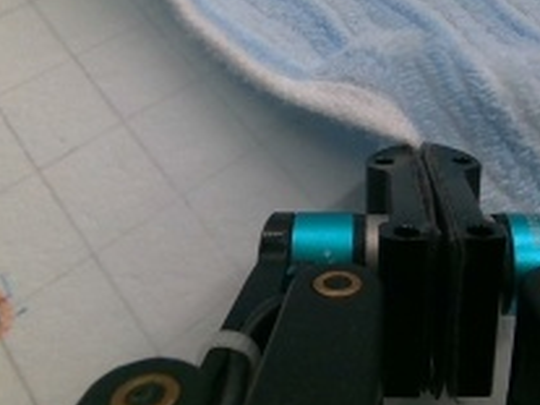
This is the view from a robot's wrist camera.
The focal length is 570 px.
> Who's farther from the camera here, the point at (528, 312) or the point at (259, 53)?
point at (259, 53)
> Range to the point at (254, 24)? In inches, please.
5.5
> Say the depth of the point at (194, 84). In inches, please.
5.3
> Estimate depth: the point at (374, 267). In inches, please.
3.2
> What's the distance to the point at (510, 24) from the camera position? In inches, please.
5.2
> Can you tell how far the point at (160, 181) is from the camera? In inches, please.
4.8
